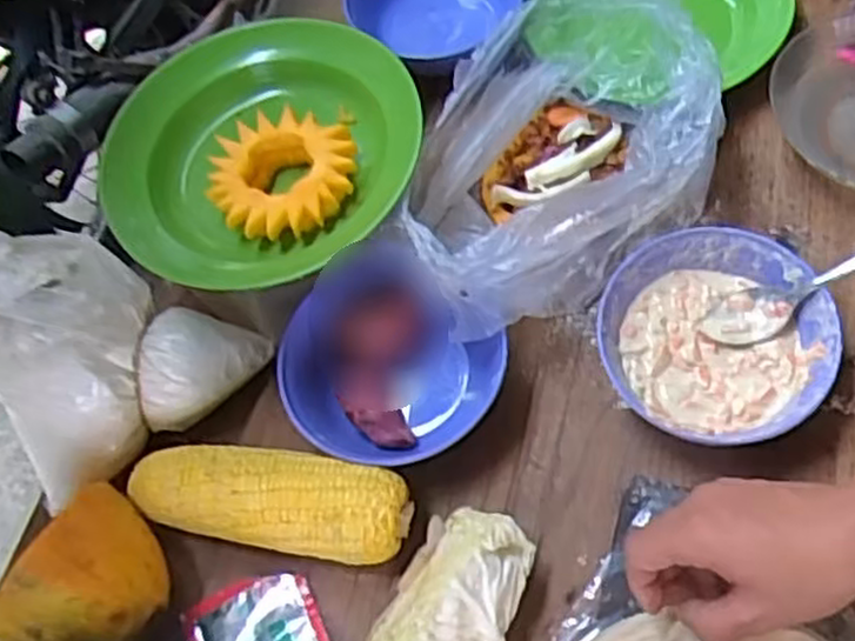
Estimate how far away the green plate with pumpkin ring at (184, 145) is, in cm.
58.6
